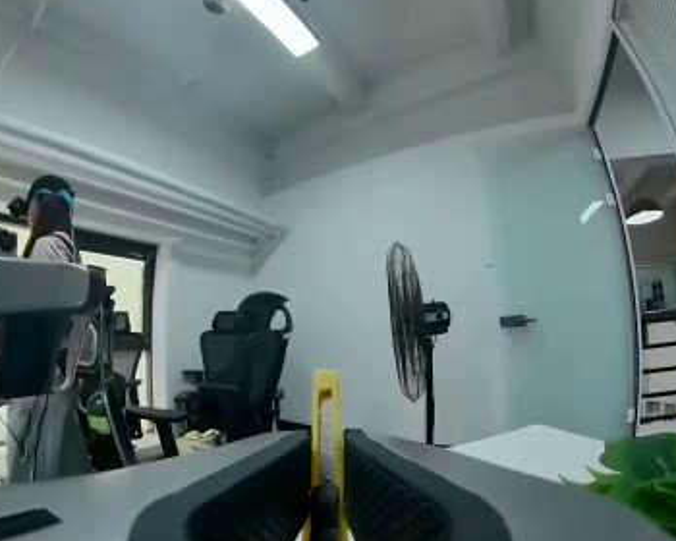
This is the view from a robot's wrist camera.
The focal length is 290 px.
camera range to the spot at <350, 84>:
8 ft
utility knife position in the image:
<325, 497>
